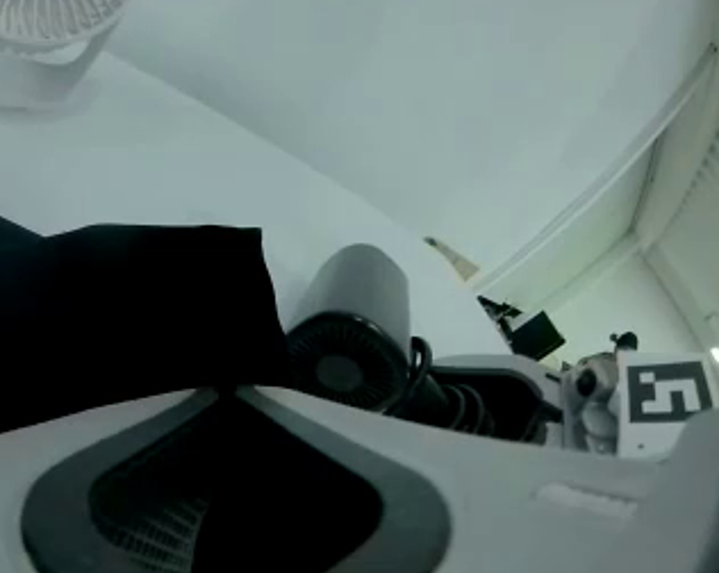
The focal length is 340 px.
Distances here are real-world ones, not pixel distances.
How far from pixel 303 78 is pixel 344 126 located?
137 millimetres

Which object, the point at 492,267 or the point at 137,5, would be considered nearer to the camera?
the point at 137,5

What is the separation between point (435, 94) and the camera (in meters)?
0.646

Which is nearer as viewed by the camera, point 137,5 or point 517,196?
point 137,5

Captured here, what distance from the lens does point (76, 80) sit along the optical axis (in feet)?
0.535

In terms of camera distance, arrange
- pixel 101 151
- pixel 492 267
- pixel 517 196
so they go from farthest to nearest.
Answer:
pixel 492 267 > pixel 517 196 > pixel 101 151

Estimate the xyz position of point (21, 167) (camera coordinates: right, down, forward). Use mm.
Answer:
(-184, -62, 121)

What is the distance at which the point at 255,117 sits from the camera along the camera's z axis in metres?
0.494

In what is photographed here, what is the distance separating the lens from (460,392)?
0.822ft

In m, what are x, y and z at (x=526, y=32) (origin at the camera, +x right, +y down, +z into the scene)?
(0.395, -0.498, 0.627)

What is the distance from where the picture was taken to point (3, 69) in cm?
12.3

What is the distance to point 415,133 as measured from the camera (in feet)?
2.312

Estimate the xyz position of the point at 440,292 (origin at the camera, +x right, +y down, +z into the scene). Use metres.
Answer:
(0.135, 0.011, 0.612)

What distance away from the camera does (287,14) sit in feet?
1.267

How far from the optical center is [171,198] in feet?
0.716

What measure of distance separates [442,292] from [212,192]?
45.3 cm

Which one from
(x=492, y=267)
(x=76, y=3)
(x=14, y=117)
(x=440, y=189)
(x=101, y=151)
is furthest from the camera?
(x=492, y=267)

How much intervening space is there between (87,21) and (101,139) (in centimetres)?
9.4

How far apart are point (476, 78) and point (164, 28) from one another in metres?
0.615

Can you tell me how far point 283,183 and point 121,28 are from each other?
0.298m

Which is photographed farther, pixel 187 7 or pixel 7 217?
pixel 187 7

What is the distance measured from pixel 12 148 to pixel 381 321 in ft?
0.763

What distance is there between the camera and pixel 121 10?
5.14 inches
